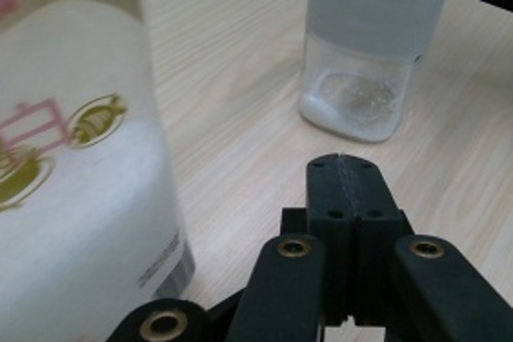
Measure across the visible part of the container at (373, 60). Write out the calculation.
Physical size ≈ 6.9 cm
Edge pixels: (304, 47), (420, 58)
Apparent size = √((420 - 304)² + (58 - 47)²) = 117 px
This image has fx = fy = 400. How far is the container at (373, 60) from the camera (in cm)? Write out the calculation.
Depth = focal length × physical size / apparent size = 400 × 6.9 / 117 = 23.6 cm
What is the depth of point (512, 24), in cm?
40.4
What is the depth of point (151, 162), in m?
0.115
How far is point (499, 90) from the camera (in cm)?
32.8
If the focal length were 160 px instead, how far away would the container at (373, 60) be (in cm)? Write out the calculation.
Depth = focal length × physical size / apparent size = 160 × 6.9 / 117 = 9.4 cm
